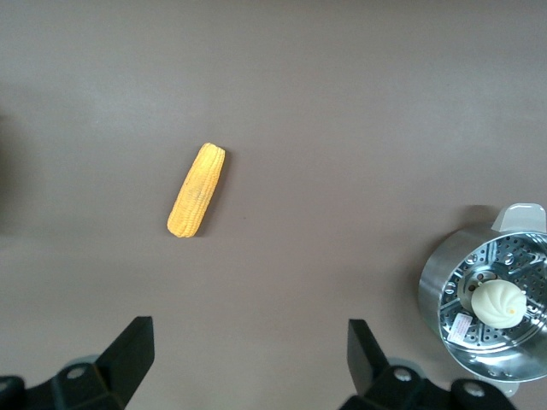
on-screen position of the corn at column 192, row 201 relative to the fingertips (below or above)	above
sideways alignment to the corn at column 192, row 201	left 11 centimeters
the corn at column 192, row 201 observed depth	51 centimeters
